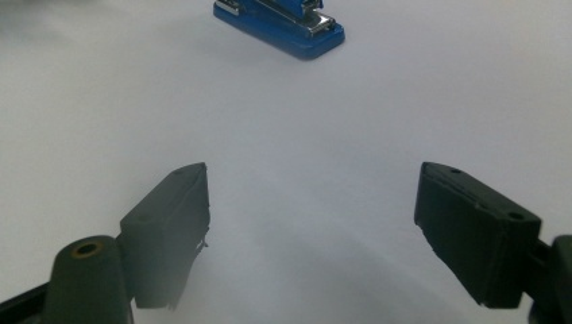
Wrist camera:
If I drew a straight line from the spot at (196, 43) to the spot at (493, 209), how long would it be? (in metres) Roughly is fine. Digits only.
0.25
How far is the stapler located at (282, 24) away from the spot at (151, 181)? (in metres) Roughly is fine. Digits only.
0.16
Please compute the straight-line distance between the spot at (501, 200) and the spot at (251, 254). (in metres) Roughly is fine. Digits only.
0.10
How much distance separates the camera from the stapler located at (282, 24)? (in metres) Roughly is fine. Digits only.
0.24
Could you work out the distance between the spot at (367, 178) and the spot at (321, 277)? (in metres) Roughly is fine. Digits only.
0.06
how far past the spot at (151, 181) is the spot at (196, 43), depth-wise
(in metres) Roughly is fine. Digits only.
0.09
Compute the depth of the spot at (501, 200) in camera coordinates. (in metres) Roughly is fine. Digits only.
0.07
